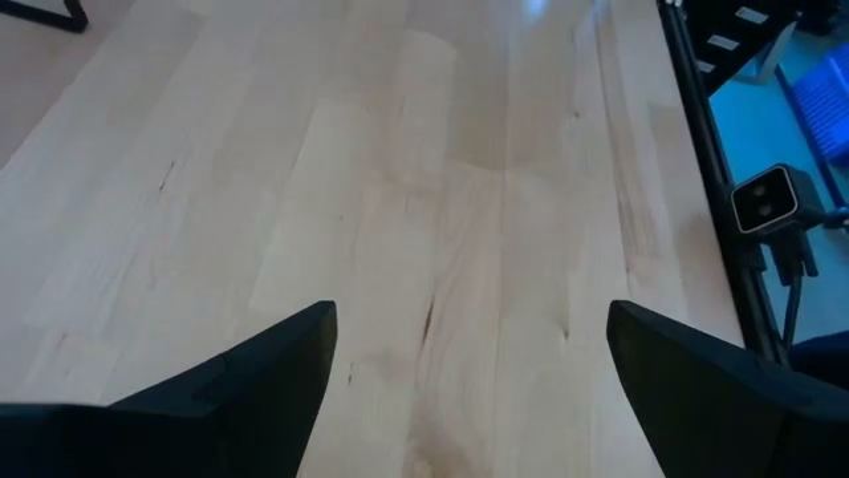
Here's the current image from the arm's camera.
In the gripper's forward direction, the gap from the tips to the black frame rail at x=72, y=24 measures 8.3 inches.
